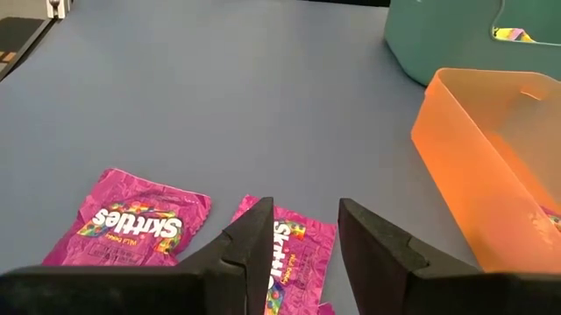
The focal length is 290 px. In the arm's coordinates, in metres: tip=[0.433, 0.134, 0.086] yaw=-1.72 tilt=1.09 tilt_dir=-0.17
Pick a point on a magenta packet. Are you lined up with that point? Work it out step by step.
Magenta packet: pixel (141, 218)
Where the gripper would land if lowered straight down: (292, 284)
Error right in the picture ≈ -0.100 m
Error up in the picture ≈ 0.034 m
Picture right, in the arm's axes = (cos(yaw), sin(yaw)) = (cos(-1.72), sin(-1.72)) = (-0.149, -0.989)
Picture up, in the arm's axes = (-sin(yaw), cos(yaw)) = (0.989, -0.149)
Move = error right * picture right + error up * picture up = -0.100 * (-0.149, -0.989) + 0.034 * (0.989, -0.149) = (0.049, 0.094) m
Goal = tip + move = (0.433, 0.134) + (0.049, 0.094) = (0.482, 0.228) m
Length of the move = sqrt(0.049^2 + 0.094^2) = 0.106 m
Lined up (within 0.02 m)? 0.106 >= 0.02, so no
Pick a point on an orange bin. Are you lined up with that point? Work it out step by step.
Orange bin: pixel (470, 143)
Where the gripper would land if lowered straight down: (292, 284)
Error right in the picture ≈ 0.126 m
Error up in the picture ≈ 0.085 m
Picture right, in the arm's axes = (cos(yaw), sin(yaw)) = (cos(-1.72), sin(-1.72)) = (-0.149, -0.989)
Picture up, in the arm's axes = (-sin(yaw), cos(yaw)) = (0.989, -0.149)
Move = error right * picture right + error up * picture up = 0.126 * (-0.149, -0.989) + 0.085 * (0.989, -0.149) = (0.065, -0.137) m
Goal = tip + move = (0.433, 0.134) + (0.065, -0.137) = (0.498, -0.003) m
Length of the move = sqrt(0.065^2 + (-0.137)^2) = 0.152 m
Lined up (within 0.02 m)? 0.152 >= 0.02, so no
